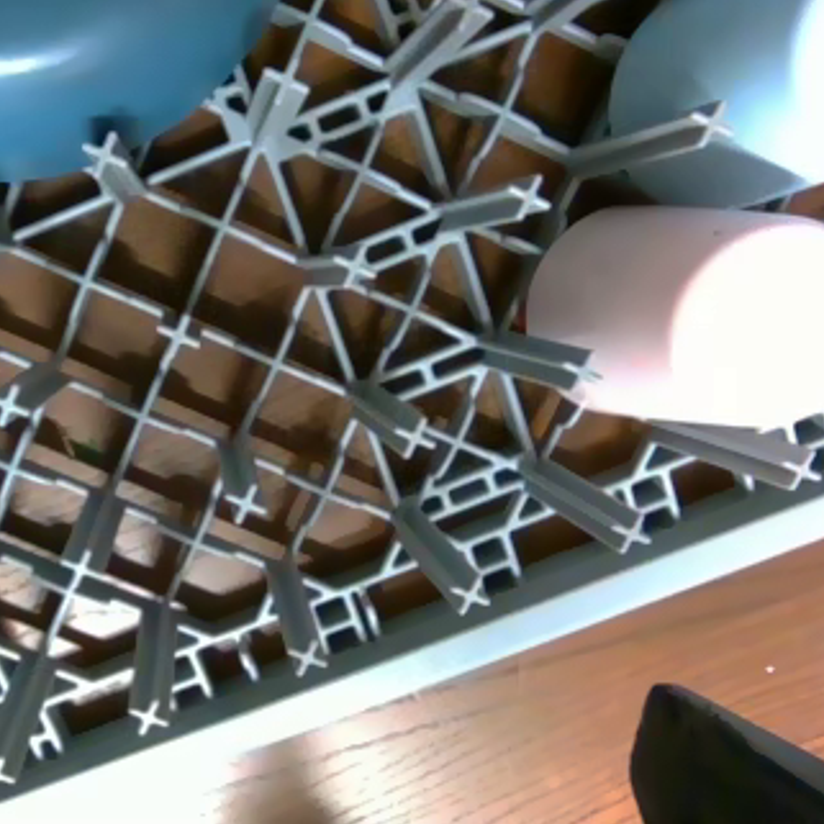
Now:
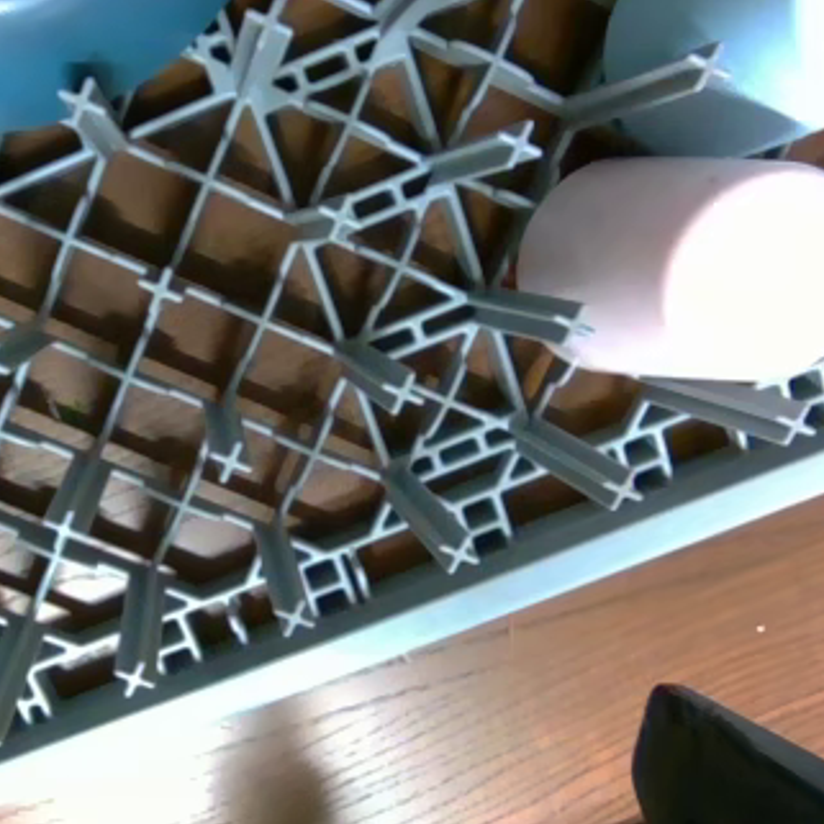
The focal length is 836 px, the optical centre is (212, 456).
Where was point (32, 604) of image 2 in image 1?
[44, 639]
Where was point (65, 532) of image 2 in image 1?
[81, 571]
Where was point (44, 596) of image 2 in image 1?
[57, 631]
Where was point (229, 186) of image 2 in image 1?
[244, 231]
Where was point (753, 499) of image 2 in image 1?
[760, 540]
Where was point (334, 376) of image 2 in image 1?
[345, 416]
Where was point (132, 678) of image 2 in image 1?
[146, 717]
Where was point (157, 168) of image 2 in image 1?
[174, 213]
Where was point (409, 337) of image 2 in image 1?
[419, 379]
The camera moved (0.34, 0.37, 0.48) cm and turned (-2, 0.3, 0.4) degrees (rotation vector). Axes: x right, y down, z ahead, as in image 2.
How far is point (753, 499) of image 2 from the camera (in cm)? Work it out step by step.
Same point in image 1: (760, 540)
Lens distortion: small
Without the rotation = (760, 540) rotated by (2, -0.3, -0.4) degrees = (753, 507)
Disparity in y = 507 - 499 = 8 px, too small to triangulate
Depth ≈ 31.7 cm
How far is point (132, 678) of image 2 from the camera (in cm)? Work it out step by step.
Same point in image 1: (146, 717)
Lens distortion: small
Without the rotation = (146, 717) rotated by (2, -0.3, -0.4) degrees = (144, 686)
Disparity in x = 144 - 132 = 12 px
Pixels from centre = 144 - 212 = -68 px
Depth = (focal length × move right - pixels from centre × move ahead) / disparity = (836 × 0.34 - (-68) × 0.48) / 12 = (284.24 - (-32.64)) / 12 = 316.88 / 12 = 26.4 cm
